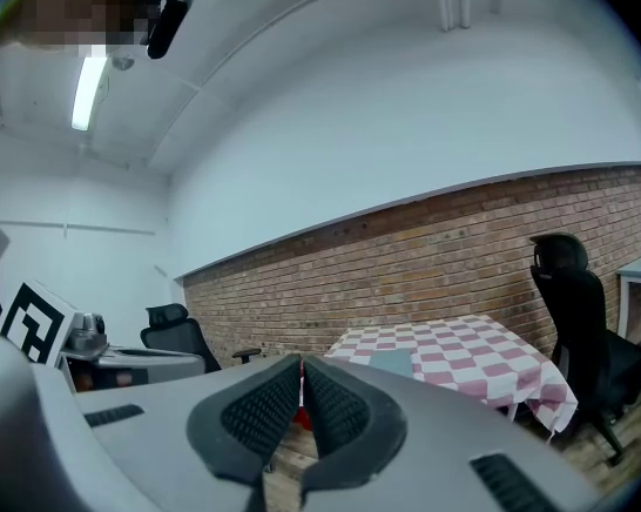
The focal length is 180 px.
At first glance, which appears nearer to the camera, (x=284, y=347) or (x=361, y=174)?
(x=361, y=174)

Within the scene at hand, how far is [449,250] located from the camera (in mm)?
881

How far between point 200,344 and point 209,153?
6.725 feet

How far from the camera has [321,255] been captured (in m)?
1.204

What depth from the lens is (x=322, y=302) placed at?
117.9 cm

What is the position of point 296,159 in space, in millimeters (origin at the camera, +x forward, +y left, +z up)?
(1166, 158, 686)

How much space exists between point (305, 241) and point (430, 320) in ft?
3.055

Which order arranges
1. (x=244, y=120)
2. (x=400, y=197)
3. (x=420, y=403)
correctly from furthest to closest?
1. (x=244, y=120)
2. (x=400, y=197)
3. (x=420, y=403)

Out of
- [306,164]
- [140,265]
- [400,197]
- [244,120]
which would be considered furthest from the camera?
[140,265]

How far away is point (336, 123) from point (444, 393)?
137.1cm

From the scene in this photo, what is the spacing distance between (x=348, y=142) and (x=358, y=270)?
80.0cm

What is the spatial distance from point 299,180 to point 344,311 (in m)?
0.917

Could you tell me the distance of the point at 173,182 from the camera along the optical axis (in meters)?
2.158

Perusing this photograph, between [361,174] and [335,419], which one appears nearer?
[335,419]

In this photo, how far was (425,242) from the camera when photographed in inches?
36.89

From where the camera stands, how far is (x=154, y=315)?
0.884 metres

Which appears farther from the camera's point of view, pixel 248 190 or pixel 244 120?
pixel 244 120

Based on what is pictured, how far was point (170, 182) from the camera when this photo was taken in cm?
220.9

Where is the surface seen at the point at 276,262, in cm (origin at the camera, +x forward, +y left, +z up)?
(136.1, 34.5, -5.0)

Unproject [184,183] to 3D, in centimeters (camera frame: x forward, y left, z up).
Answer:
(193.2, 181.3, 101.7)

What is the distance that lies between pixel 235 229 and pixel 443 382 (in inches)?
62.27

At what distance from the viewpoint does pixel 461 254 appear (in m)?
0.849

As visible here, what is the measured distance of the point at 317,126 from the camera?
1.108 m
